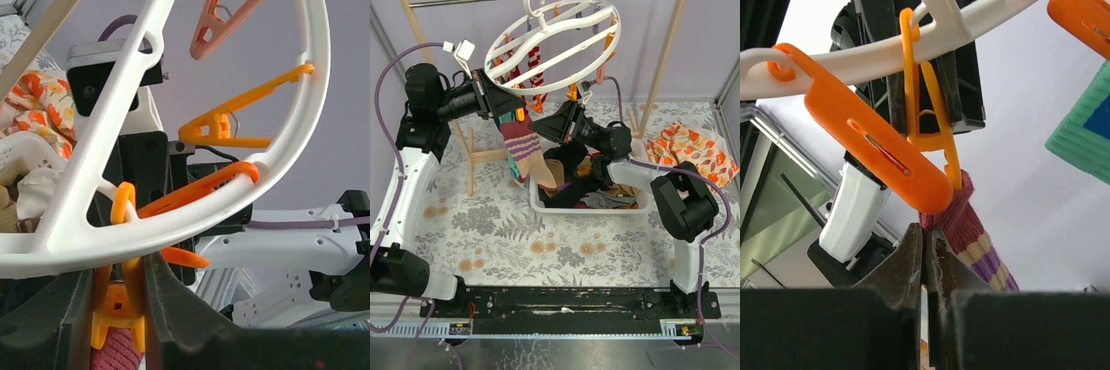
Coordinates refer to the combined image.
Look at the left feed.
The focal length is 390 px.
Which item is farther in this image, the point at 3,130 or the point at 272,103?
the point at 272,103

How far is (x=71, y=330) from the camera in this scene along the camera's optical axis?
6.9 cm

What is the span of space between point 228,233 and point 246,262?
49mm

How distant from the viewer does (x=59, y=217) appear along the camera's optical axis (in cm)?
9.6

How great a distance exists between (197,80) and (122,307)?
30.22 inches

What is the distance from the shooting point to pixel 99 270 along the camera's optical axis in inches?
4.47

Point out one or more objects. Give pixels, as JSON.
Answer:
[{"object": "orange clip", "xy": [119, 314]}]

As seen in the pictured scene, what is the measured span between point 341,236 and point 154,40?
33.9 centimetres

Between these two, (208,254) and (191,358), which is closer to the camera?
(191,358)

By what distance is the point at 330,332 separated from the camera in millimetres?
35

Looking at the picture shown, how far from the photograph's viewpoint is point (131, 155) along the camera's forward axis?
0.796 ft

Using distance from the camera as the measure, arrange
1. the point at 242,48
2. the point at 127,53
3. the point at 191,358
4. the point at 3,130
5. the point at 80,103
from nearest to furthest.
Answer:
the point at 191,358
the point at 127,53
the point at 80,103
the point at 3,130
the point at 242,48

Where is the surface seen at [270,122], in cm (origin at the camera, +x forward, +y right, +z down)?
(84.3, 17.0, -12.7)

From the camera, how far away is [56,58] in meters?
0.91

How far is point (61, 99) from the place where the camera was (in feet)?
2.25

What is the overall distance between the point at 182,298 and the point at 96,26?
2.858 feet

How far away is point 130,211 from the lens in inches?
4.59

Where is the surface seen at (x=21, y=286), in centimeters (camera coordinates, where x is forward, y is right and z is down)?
(42.7, -18.8, 11.7)
